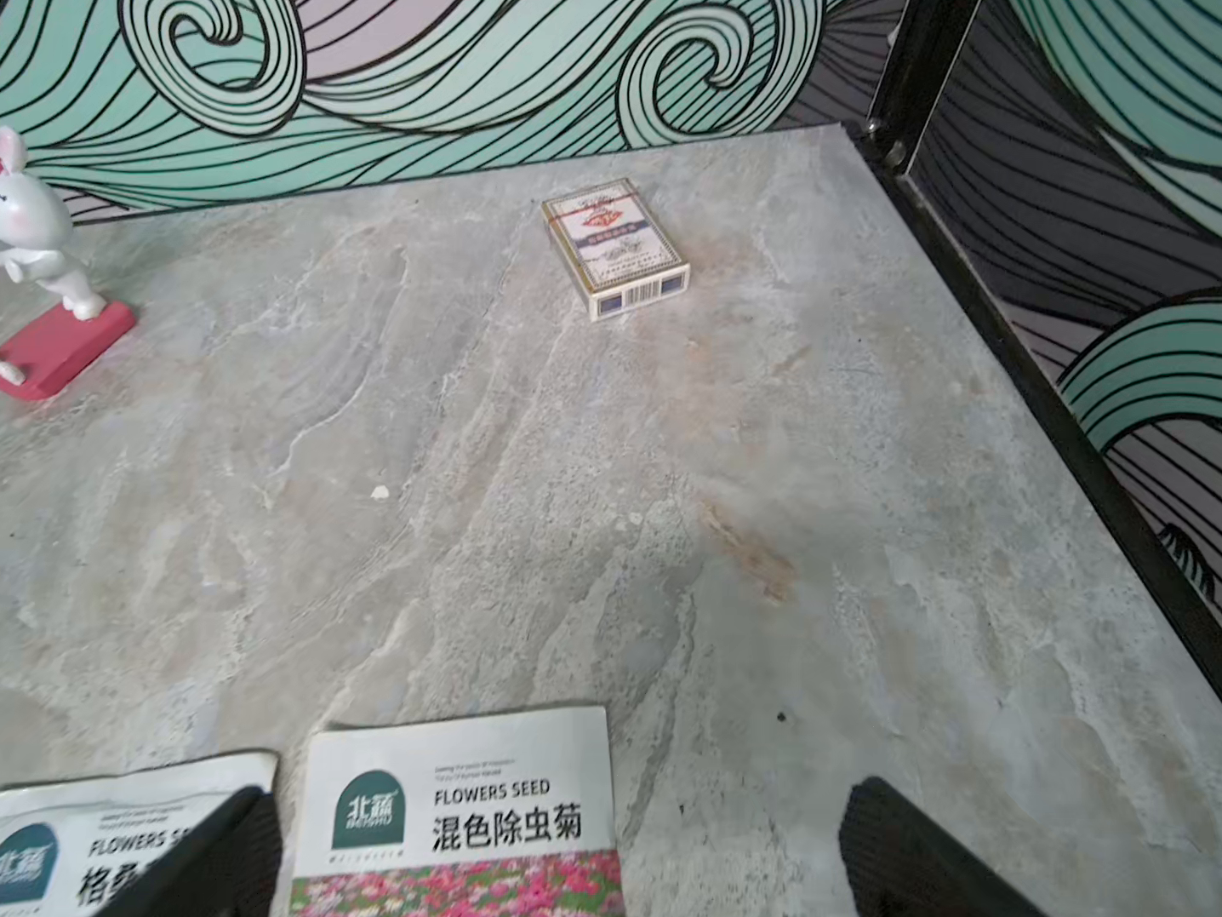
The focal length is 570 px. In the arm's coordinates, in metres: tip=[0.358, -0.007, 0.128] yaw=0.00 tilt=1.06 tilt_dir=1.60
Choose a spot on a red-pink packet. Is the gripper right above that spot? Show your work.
Red-pink packet: at (458, 864)
Going straight down, the gripper lands at: (566, 860)
Gap right in the image ≈ -0.038 m
Gap up in the image ≈ -0.002 m
Image right, in the arm's axes = (cos(yaw), sin(yaw)) = (cos(0.00), sin(0.00)) = (1.000, 0.000)
Image up, in the arm's axes = (-sin(yaw), cos(yaw)) = (0.000, 1.000)
Move = gap right × image right + gap up × image up = -0.038 × (1.000, 0.000) + (-0.002) × (0.000, 1.000) = (-0.038, -0.002) m
Goal = tip + move = (0.358, -0.007) + (-0.038, -0.002) = (0.320, -0.009) m
Length of the move = √((-0.038)² + (-0.002)²) = 0.038 m
Lined up (within 0.02 m)? 0.038 ≥ 0.02, so no
